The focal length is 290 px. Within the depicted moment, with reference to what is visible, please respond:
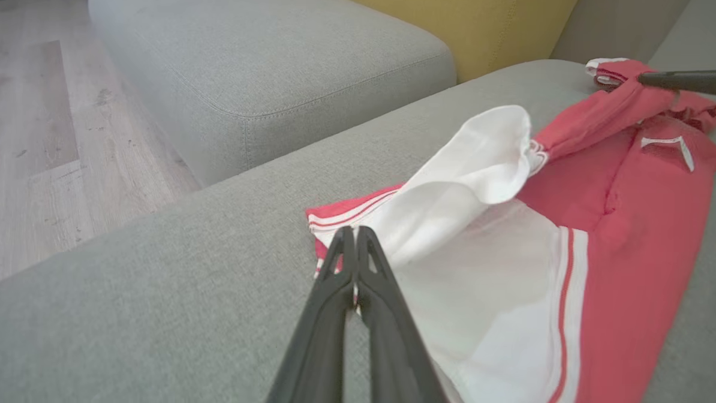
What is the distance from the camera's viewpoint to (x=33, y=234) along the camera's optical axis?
62.8 cm

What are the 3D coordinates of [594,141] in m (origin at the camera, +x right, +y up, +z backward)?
(0.234, 0.059, -0.287)

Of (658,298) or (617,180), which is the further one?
(617,180)

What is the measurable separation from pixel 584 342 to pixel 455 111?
11.10 inches

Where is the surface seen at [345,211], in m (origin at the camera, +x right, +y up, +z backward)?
(-0.010, -0.007, -0.216)

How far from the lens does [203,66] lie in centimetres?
47.3

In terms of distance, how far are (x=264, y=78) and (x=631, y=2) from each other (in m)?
0.822

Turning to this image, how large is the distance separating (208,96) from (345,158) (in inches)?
11.02

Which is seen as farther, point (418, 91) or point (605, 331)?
point (418, 91)

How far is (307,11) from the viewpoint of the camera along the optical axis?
2.073ft

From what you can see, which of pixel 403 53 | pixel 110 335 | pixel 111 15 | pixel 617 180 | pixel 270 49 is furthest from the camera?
pixel 111 15

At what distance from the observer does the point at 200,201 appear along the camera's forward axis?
0.251 meters

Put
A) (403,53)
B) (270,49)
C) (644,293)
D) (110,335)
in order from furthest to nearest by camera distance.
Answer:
(403,53) > (270,49) > (644,293) > (110,335)

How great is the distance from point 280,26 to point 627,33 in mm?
785

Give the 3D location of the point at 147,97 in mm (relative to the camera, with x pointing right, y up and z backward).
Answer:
(-465, 231, -634)

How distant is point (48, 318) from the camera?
170 millimetres

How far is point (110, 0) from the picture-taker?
753 mm

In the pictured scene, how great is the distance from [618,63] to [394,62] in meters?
0.335

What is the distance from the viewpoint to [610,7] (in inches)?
26.34

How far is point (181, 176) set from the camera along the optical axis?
2.582 ft

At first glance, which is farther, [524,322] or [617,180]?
[617,180]

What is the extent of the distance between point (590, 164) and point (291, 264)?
294 millimetres

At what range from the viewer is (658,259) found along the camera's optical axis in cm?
20.4
